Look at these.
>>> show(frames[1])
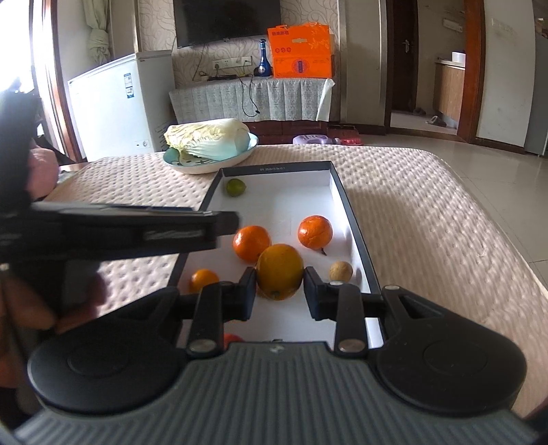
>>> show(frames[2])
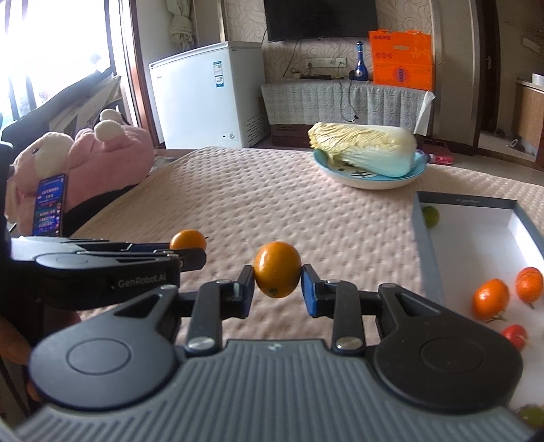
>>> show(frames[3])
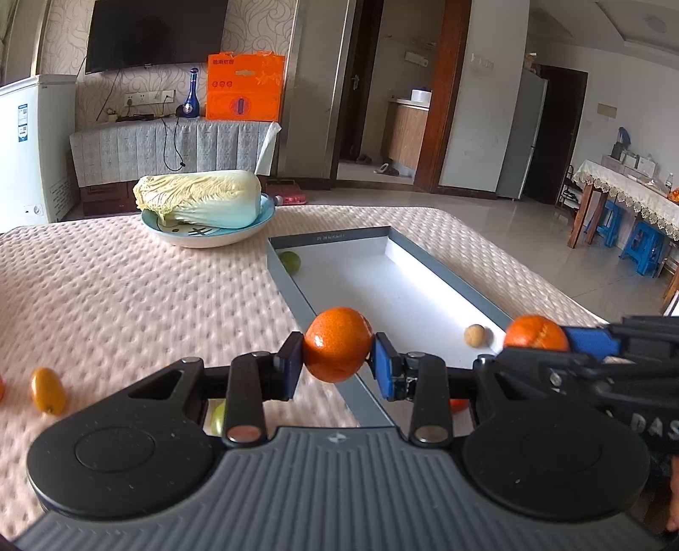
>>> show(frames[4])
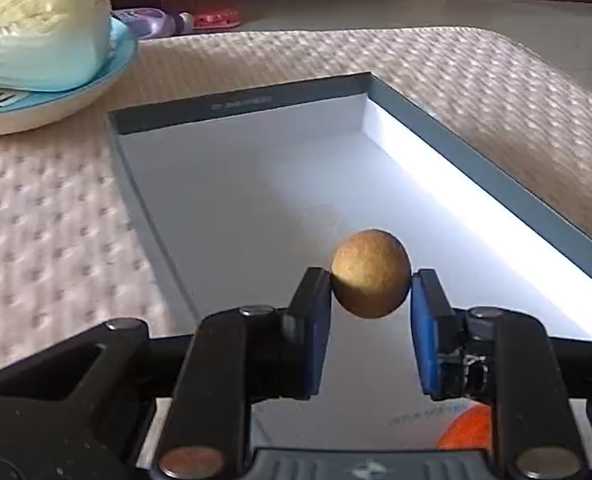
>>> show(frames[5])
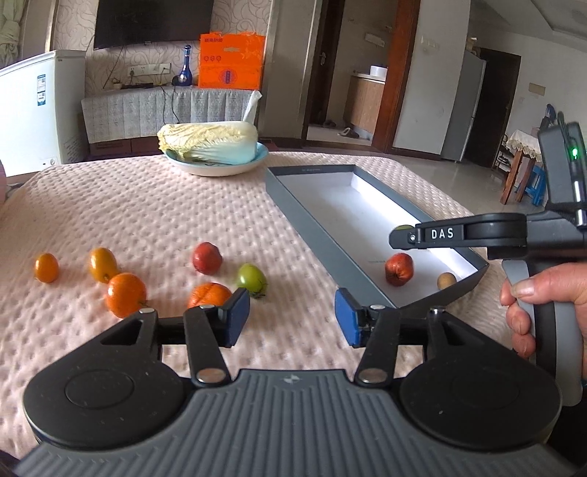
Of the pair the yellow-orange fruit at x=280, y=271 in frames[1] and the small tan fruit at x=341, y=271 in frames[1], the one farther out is the small tan fruit.
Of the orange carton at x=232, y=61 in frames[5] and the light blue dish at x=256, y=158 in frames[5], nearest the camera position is the light blue dish.
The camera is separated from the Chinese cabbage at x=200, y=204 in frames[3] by 0.40 metres.
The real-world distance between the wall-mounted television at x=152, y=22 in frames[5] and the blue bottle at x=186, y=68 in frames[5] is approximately 0.50 metres.
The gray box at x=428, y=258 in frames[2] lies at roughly 0.20 metres from the camera.
